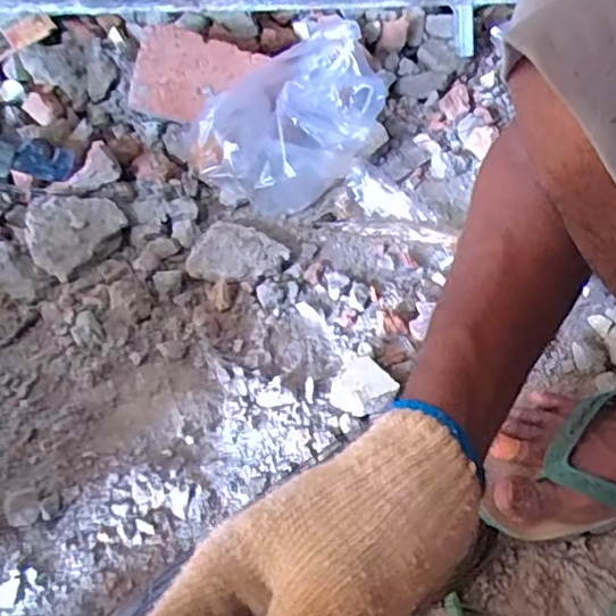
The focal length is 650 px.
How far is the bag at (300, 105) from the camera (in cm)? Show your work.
Opposite edges: (209, 184), (377, 74)
Physical size ≈ 24.5 cm
Size in the image = sqrt((377 - 209)^2 + (184 - 74)^2) = 201 px
Depth = focal length * physical size / size in the image = 650 * 24.5 / 201 = 79.2 cm
